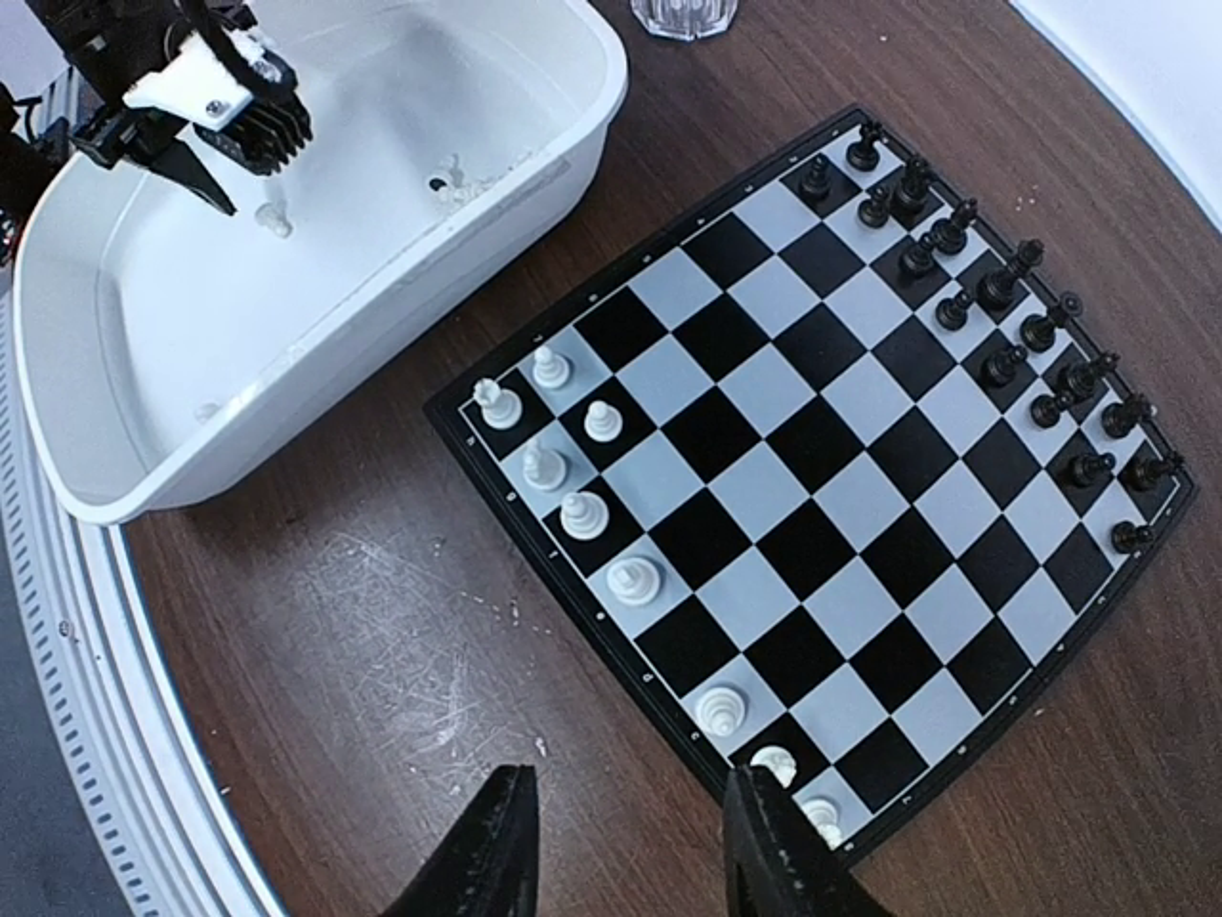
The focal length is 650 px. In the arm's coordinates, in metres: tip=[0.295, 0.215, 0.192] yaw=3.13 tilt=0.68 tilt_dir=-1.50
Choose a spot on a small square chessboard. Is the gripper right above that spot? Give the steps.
Small square chessboard: at (881, 553)
Spot straight below the gripper: (660, 693)
Error right in the picture: about 0.093 m
Error up in the picture: about 0.052 m
Picture right, in the arm's axes = (cos(yaw), sin(yaw)) = (cos(3.13), sin(3.13)) = (-1.000, 0.012)
Picture up, in the arm's axes = (-sin(yaw), cos(yaw)) = (-0.012, -1.000)
Move = error right * picture right + error up * picture up = 0.093 * (-1.000, 0.012) + 0.052 * (-0.012, -1.000) = (-0.094, -0.051) m
Target = tip + move = (0.295, 0.215) + (-0.094, -0.051) = (0.201, 0.164) m
Distance to move = sqrt((-0.094)^2 + (-0.051)^2) = 0.107 m
Lined up (within 0.02 m)? 0.107 >= 0.02, so no
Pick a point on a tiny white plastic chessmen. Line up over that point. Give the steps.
Tiny white plastic chessmen: at (722, 707)
Spot straight below the gripper: (660, 693)
Error right in the picture: about 0.024 m
Error up in the picture: about -0.007 m
Picture right, in the arm's axes = (cos(yaw), sin(yaw)) = (cos(3.13), sin(3.13)) = (-1.000, 0.012)
Picture up, in the arm's axes = (-sin(yaw), cos(yaw)) = (-0.012, -1.000)
Move = error right * picture right + error up * picture up = 0.024 * (-1.000, 0.012) + (-0.007) * (-0.012, -1.000) = (-0.024, 0.007) m
Target = tip + move = (0.295, 0.215) + (-0.024, 0.007) = (0.271, 0.222) m
Distance to move = sqrt((-0.024)^2 + 0.007^2) = 0.025 m
Lined up before the move (within 0.02 m)? 0.025 >= 0.02, so no
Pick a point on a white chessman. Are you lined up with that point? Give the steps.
White chessman: at (499, 402)
Spot straight below the gripper: (660, 693)
Error right in the picture: about -0.064 m
Error up in the picture: about 0.121 m
Picture right, in the arm's axes = (cos(yaw), sin(yaw)) = (cos(3.13), sin(3.13)) = (-1.000, 0.012)
Picture up, in the arm's axes = (-sin(yaw), cos(yaw)) = (-0.012, -1.000)
Move = error right * picture right + error up * picture up = -0.064 * (-1.000, 0.012) + 0.121 * (-0.012, -1.000) = (0.063, -0.122) m
Target = tip + move = (0.295, 0.215) + (0.063, -0.122) = (0.358, 0.093) m
Distance to move = sqrt(0.063^2 + (-0.122)^2) = 0.137 m
Lined up (within 0.02 m)? 0.137 >= 0.02, so no
